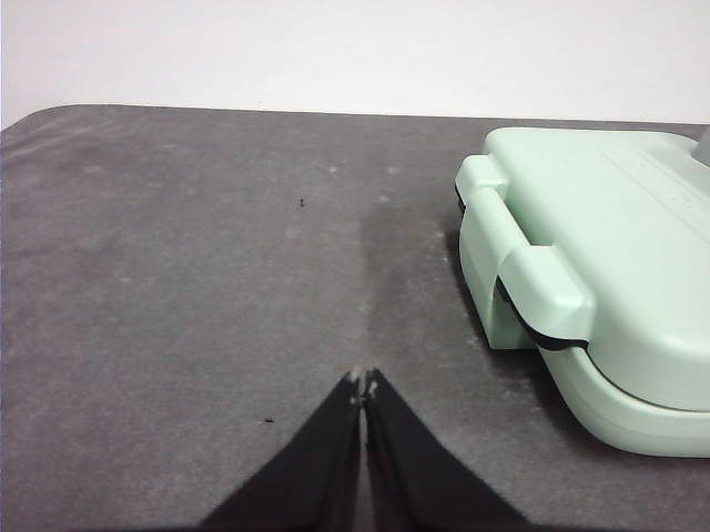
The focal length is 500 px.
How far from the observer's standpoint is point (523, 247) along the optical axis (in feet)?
0.836

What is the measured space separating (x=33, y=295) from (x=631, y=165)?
39.7cm

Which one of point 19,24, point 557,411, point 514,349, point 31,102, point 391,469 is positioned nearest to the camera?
point 391,469

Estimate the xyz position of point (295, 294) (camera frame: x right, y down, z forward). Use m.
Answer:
(-0.046, 0.019, 0.344)

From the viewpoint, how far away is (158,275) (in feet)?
1.163

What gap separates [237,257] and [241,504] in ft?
1.046

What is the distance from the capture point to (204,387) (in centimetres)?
27.2

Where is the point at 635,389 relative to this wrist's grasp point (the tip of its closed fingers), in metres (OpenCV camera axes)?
(0.106, 0.019, 0.077)

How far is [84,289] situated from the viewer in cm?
33.7

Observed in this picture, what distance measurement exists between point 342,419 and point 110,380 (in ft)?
0.736

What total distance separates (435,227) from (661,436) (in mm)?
255

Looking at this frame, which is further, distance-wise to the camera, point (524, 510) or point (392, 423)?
point (524, 510)

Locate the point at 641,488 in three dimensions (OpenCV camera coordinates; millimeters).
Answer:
(128, 103, 234)

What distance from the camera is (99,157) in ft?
1.705

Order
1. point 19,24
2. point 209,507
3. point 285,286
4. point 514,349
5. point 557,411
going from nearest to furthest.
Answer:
1. point 209,507
2. point 557,411
3. point 514,349
4. point 285,286
5. point 19,24

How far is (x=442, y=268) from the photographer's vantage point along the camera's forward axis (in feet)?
1.241

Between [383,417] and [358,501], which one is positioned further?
[358,501]

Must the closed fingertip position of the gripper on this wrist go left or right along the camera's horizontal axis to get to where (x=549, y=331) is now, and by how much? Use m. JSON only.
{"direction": "right", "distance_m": 0.081}

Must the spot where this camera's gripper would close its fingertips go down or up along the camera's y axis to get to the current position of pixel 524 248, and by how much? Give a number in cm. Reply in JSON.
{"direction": "up", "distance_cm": 3.9}

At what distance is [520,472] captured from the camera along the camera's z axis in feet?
0.778

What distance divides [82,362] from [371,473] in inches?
6.78

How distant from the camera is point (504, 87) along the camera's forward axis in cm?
69.4

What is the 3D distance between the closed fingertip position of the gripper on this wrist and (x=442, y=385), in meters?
0.168

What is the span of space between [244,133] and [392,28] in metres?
0.233

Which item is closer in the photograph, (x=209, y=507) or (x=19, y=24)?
(x=209, y=507)

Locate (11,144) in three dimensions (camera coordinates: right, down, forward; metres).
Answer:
(-0.376, -0.131, 0.540)

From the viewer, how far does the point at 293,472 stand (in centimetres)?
7.8
